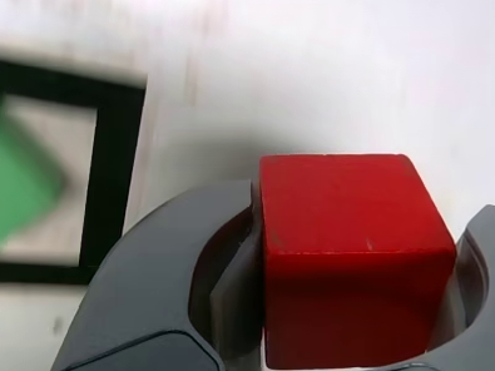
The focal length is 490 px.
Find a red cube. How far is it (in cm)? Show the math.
Pixel: (357, 240)
Endpoints: (265, 263), (454, 256)
Span in pixels = √((454 - 265)² + (263 - 256)²) = 189 px
Actual span ≈ 3.7 cm
Depth = focal length · actual span / span in pixels = 490 · 3.7 / 189 = 9.6 cm
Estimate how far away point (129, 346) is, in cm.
7.5
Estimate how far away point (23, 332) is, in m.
0.246
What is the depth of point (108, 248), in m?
0.239
